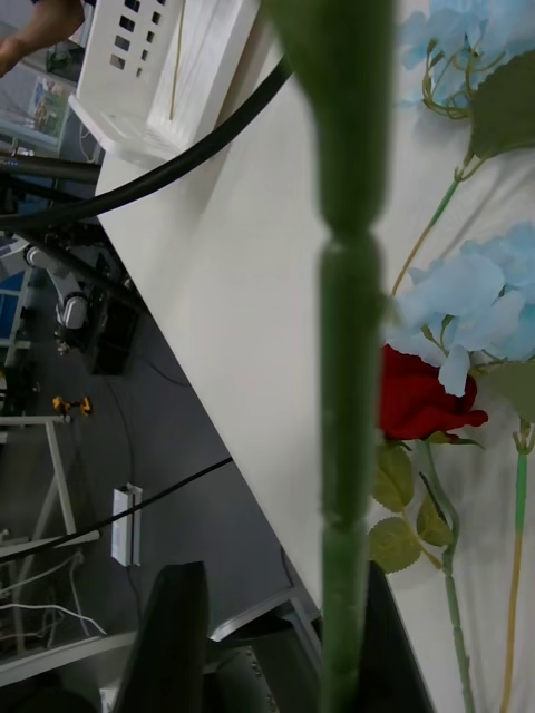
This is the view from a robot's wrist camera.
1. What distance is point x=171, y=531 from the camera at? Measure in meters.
Approximately 2.025 meters.
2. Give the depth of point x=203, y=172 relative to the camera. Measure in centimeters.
Approximately 57.3 centimeters.
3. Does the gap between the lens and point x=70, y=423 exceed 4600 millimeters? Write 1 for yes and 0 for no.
0
